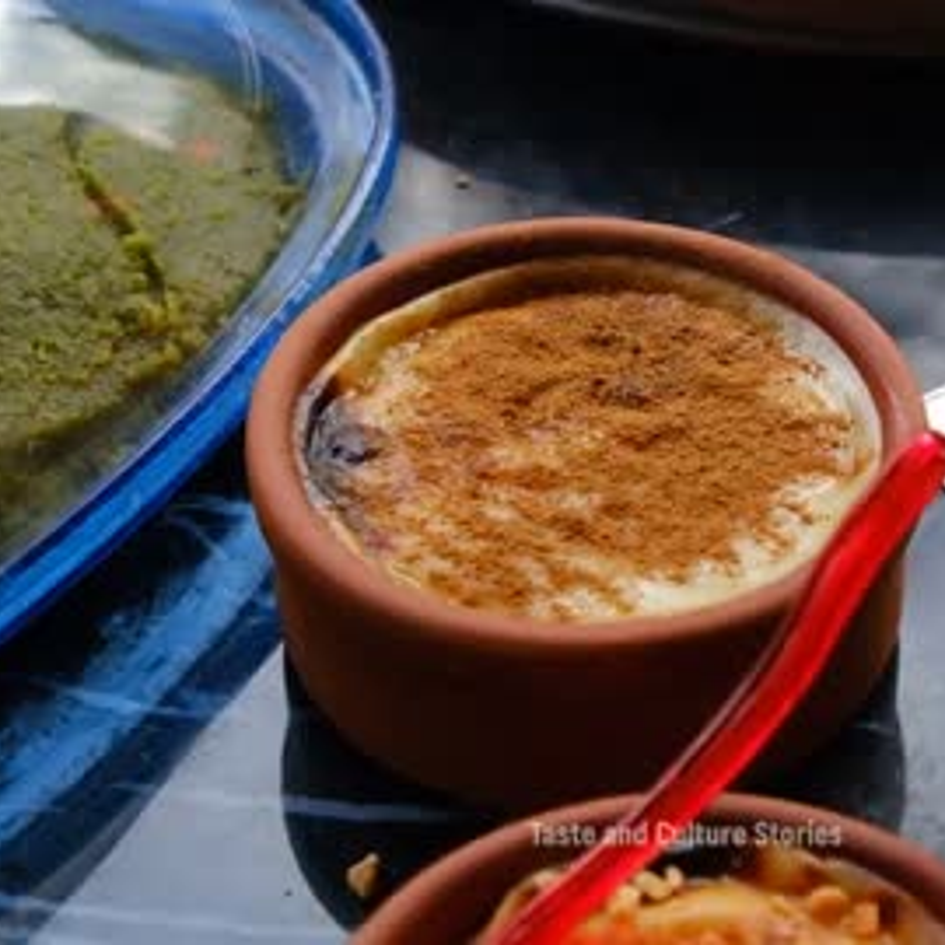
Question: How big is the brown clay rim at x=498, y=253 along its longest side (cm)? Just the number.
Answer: 10.8

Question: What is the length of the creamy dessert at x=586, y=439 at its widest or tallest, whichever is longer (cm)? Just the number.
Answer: 9.3

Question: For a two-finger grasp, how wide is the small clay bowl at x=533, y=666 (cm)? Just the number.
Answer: 10.3

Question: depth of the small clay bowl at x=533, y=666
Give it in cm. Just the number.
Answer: 43.7

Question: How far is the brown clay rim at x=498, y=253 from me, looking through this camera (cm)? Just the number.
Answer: 50.8

